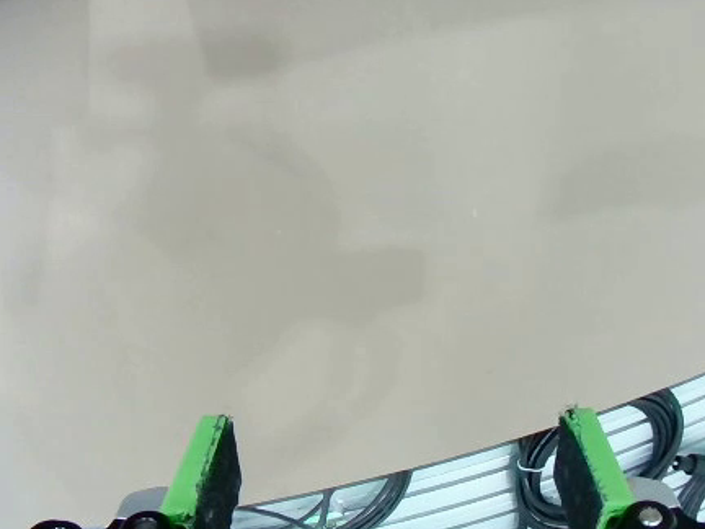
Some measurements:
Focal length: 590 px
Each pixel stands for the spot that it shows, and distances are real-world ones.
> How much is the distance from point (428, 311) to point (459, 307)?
Best guess: 1.6 centimetres.
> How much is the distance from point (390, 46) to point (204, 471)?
Best guess: 19.8 centimetres.
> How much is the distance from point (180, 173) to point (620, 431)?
Best guess: 46.4 centimetres.
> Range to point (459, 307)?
Maybe 29.5 centimetres.
